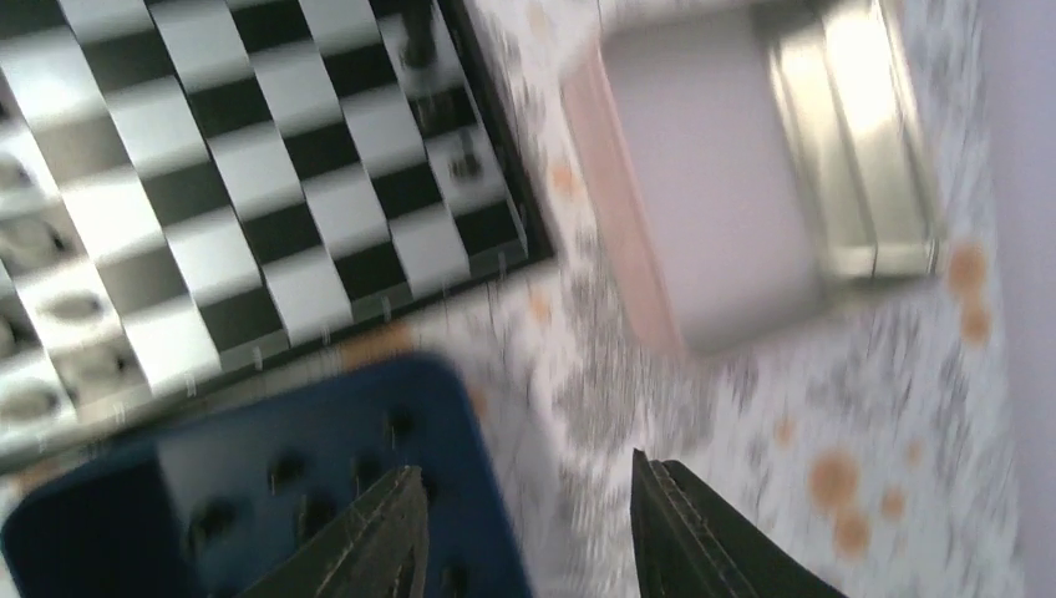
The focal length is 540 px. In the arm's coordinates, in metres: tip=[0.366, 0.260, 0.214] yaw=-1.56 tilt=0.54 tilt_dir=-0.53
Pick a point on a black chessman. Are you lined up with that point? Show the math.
Black chessman: pixel (420, 50)
Spot straight below the gripper: (438, 372)
Error right in the picture ≈ -0.009 m
Error up in the picture ≈ 0.165 m
Picture right, in the arm's axes = (cos(yaw), sin(yaw)) = (cos(-1.56), sin(-1.56)) = (0.011, -1.000)
Picture up, in the arm's axes = (-sin(yaw), cos(yaw)) = (1.000, 0.011)
Move = error right × picture right + error up × picture up = -0.009 × (0.011, -1.000) + 0.165 × (1.000, 0.011) = (0.165, 0.011) m
New position = tip + move = (0.366, 0.260) + (0.165, 0.011) = (0.531, 0.271) m
Distance to move = √(0.165² + 0.011²) = 0.165 m
Lined up (within 0.02 m)? 0.165 ≥ 0.02, so no
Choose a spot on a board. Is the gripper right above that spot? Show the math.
Board: pixel (265, 187)
Spot straight below the gripper: (438, 372)
Error right in the picture ≈ -0.083 m
Error up in the picture ≈ 0.093 m
Picture right, in the arm's axes = (cos(yaw), sin(yaw)) = (cos(-1.56), sin(-1.56)) = (0.011, -1.000)
Picture up, in the arm's axes = (-sin(yaw), cos(yaw)) = (1.000, 0.011)
Move = error right × picture right + error up × picture up = -0.083 × (0.011, -1.000) + 0.093 × (1.000, 0.011) = (0.092, 0.084) m
New position = tip + move = (0.366, 0.260) + (0.092, 0.084) = (0.458, 0.344) m
Distance to move = √(0.092² + 0.084²) = 0.125 m
Lined up (within 0.02 m)? 0.125 ≥ 0.02, so no
